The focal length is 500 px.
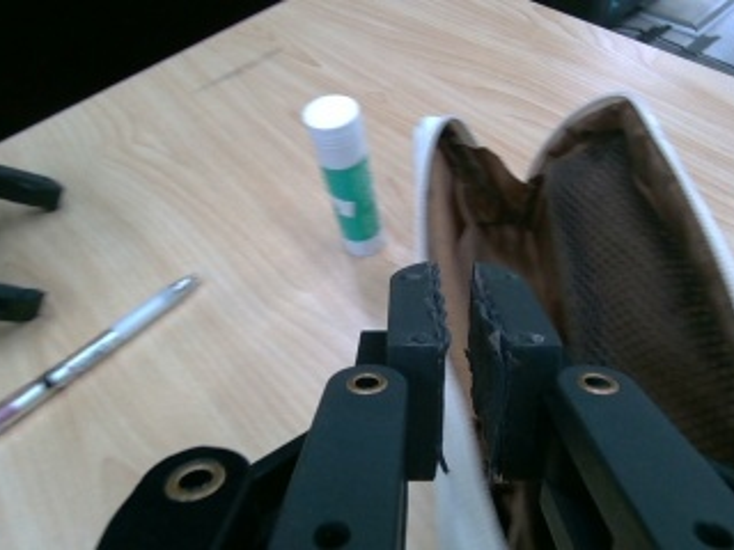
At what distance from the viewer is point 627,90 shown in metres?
0.356

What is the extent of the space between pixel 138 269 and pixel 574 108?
0.321 metres

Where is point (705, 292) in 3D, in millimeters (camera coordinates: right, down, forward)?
(102, 5, 141)

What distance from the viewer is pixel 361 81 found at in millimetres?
414

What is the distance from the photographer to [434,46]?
1.408ft

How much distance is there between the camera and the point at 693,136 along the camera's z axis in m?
0.318

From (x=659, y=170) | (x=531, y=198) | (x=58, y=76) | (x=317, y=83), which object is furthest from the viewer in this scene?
(x=58, y=76)

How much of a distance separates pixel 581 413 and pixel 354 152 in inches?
7.86

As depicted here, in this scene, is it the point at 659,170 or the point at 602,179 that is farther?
the point at 602,179

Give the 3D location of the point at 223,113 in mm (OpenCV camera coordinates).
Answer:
(-115, -132, 416)

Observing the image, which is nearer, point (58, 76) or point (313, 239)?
point (313, 239)

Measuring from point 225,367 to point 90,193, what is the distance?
0.654 ft

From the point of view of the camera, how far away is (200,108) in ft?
1.397

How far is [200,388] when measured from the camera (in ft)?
0.889

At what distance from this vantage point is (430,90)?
1.286 ft

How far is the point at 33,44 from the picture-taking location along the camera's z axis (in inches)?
22.41

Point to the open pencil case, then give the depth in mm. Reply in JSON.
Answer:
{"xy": [615, 250], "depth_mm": 187}

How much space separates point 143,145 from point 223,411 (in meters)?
0.249
